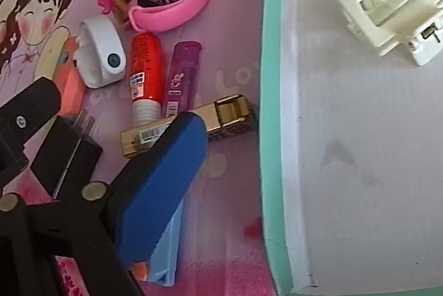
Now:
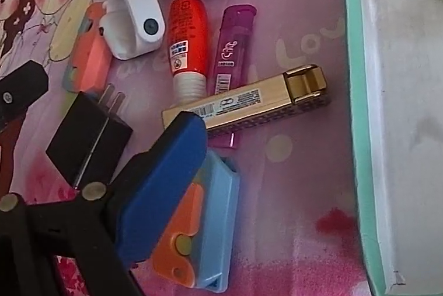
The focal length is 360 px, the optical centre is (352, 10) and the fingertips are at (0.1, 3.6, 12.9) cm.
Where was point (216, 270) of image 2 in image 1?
[164, 267]
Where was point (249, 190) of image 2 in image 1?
[191, 200]
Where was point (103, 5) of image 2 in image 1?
[76, 40]
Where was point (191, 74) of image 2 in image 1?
[147, 101]
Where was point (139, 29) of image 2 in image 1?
[103, 63]
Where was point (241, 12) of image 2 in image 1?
[187, 48]
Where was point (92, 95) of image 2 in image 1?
[68, 118]
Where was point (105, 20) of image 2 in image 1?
[78, 54]
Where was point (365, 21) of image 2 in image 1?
[284, 57]
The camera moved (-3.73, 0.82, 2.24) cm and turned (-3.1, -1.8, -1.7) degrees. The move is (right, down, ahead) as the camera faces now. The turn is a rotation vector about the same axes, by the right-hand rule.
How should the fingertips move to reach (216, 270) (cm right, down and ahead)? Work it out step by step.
Same point in image 1: (164, 267)
Lens distortion: too large to triangulate
Depth ≈ 11.9 cm
Right of the camera ≈ -6.0 cm
Down from the camera ≈ 11.4 cm
Offset = (right, down, depth) − fingertips = (-6.0, 11.4, 11.9) − (0.1, 3.6, 12.9) = (-6.1, 7.8, -1.0) cm
Is that point where the fingertips would close? no
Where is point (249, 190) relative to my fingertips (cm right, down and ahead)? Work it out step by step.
Same point in image 1: (191, 200)
Lens distortion: too large to triangulate
Depth ≈ 15.1 cm
Right of the camera ≈ -4.9 cm
Down from the camera ≈ 8.5 cm
Offset = (right, down, depth) − fingertips = (-4.9, 8.5, 15.1) − (0.1, 3.6, 12.9) = (-5.0, 4.9, 2.2) cm
Is that point where the fingertips would close? no
